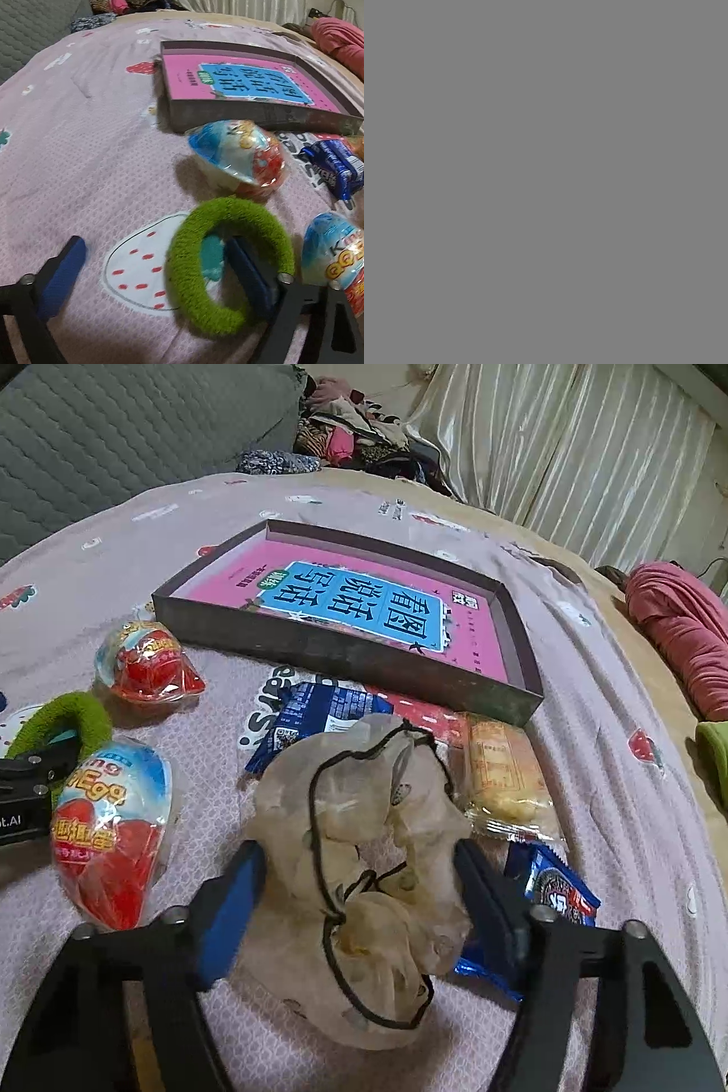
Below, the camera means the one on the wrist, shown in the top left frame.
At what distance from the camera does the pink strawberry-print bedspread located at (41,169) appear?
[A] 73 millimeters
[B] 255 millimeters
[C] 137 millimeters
C
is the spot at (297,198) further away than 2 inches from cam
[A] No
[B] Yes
B
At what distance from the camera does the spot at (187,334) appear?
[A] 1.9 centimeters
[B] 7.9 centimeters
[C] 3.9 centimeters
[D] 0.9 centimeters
B
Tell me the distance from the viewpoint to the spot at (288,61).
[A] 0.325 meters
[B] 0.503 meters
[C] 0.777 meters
A
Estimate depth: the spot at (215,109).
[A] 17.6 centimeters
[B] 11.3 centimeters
A
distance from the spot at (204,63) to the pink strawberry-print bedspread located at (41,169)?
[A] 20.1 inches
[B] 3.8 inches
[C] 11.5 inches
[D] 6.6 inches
C
